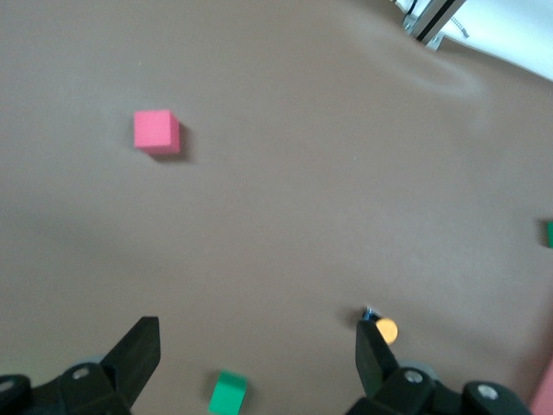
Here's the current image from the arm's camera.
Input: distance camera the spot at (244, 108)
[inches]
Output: 24.2 inches
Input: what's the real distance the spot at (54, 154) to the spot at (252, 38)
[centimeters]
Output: 42.0 centimeters
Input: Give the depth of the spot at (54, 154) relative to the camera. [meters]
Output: 0.600 meters
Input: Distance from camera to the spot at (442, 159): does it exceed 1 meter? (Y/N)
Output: N
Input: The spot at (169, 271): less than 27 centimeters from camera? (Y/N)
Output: N
